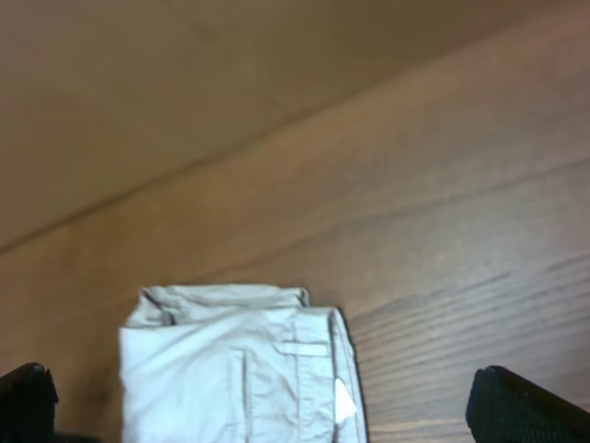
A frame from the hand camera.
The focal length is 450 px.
the surface at (x=472, y=336) depth value - 443mm
the surface at (x=36, y=26) observed depth - 358mm
camera depth of the surface at (x=172, y=29) - 397mm
straight-line distance the surface at (x=488, y=37) to the surface at (x=472, y=336) - 321mm
the surface at (x=43, y=325) or the surface at (x=488, y=37) farther away - the surface at (x=43, y=325)
the surface at (x=107, y=267) or the surface at (x=285, y=368) in front - the surface at (x=285, y=368)
